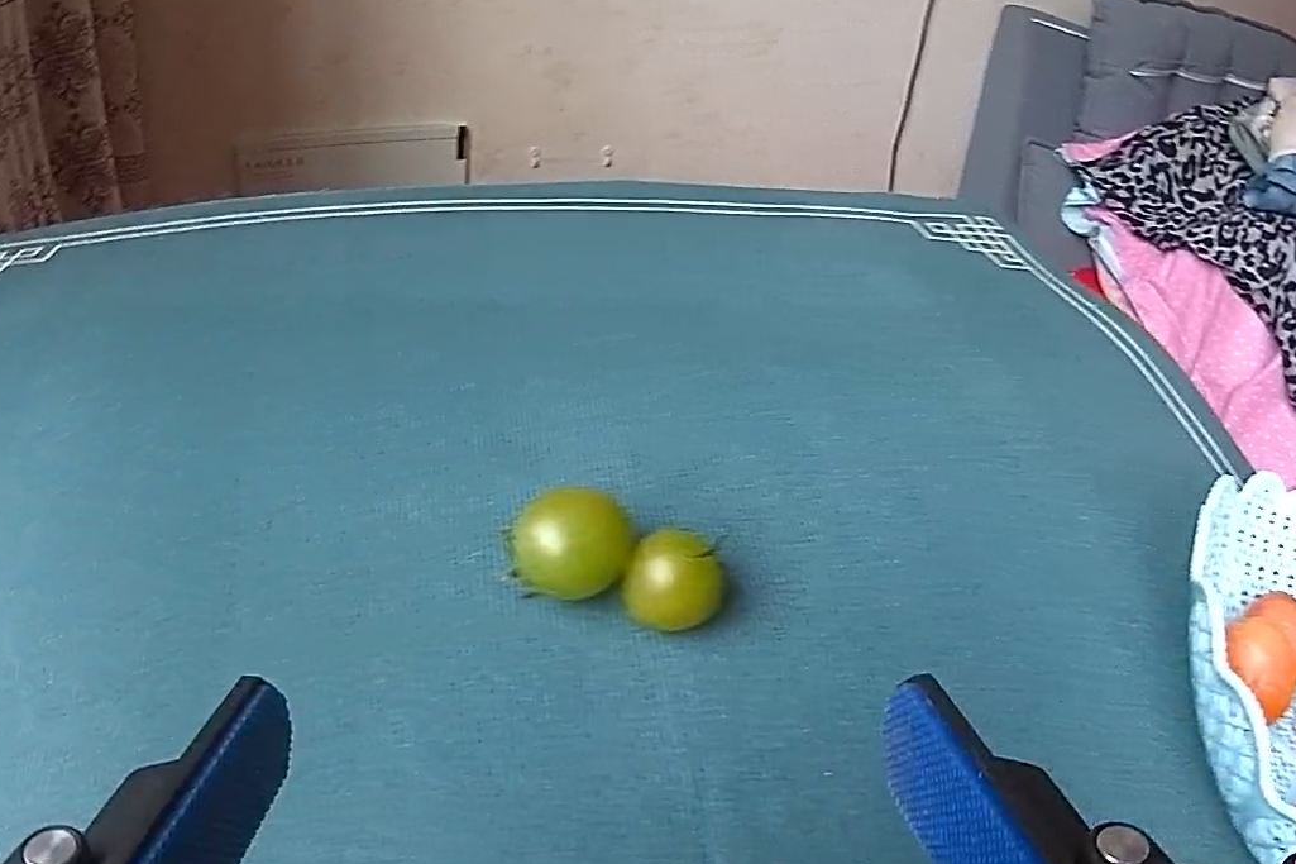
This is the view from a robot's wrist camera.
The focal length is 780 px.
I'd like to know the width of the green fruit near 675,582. 0.029 m
